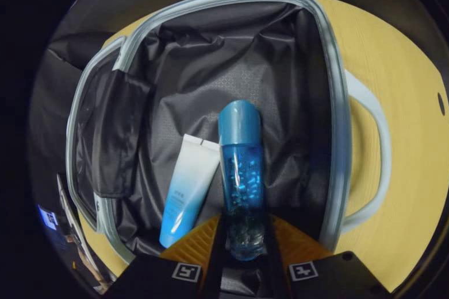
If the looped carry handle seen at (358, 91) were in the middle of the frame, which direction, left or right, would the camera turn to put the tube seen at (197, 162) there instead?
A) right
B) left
B
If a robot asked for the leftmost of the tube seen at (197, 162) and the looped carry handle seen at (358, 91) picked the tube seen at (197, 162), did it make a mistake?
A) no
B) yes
A
